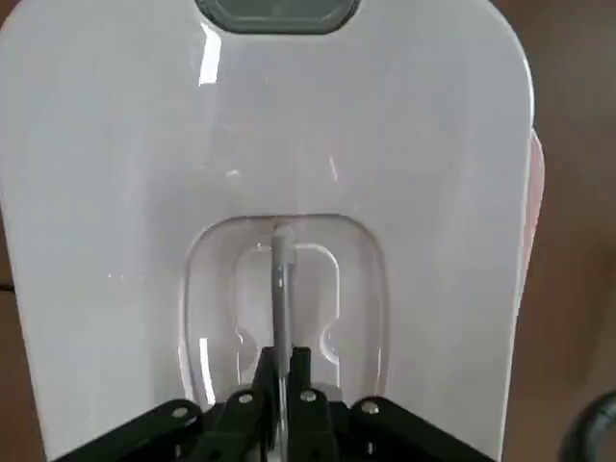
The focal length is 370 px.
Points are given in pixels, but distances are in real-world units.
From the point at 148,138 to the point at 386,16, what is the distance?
10.4 centimetres

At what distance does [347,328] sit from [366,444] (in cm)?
7.4

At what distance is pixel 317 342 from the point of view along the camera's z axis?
170mm

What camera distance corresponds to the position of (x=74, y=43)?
5.35 inches

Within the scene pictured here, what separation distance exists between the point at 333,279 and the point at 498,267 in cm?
7.6

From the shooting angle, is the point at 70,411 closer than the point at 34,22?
No

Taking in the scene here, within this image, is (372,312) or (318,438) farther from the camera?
(372,312)

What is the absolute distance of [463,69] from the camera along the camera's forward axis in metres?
0.151

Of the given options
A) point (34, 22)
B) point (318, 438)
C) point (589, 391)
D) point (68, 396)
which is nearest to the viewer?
point (318, 438)

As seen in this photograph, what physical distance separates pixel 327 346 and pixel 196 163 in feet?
0.324

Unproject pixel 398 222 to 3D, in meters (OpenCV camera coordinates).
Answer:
(0.039, -0.004, 0.161)

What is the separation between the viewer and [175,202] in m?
0.152

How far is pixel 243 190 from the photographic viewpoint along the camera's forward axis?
6.01 inches

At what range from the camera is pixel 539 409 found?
45.1 cm

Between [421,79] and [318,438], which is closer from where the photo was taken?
[318,438]

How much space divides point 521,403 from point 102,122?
517mm

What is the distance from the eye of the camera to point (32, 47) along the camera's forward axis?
5.31 inches

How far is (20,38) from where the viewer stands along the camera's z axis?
0.439 feet

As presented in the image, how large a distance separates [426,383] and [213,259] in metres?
0.117

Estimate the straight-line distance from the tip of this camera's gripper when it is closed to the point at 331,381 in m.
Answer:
0.032

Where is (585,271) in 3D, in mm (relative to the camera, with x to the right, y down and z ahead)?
(303, 43, 405)

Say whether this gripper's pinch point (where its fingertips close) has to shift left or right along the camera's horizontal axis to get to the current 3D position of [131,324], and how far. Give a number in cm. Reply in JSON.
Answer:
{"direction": "left", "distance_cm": 6.8}

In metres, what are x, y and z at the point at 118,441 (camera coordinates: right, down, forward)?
(-0.047, 0.051, 0.091)

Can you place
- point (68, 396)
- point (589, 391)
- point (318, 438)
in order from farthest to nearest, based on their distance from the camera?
point (589, 391) → point (68, 396) → point (318, 438)

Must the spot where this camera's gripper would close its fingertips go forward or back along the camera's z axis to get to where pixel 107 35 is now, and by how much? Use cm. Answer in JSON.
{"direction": "back", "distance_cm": 2.0}

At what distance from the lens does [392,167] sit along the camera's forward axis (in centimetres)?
15.6

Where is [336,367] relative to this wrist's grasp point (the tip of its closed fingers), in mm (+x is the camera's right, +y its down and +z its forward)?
(21, 8, 18)
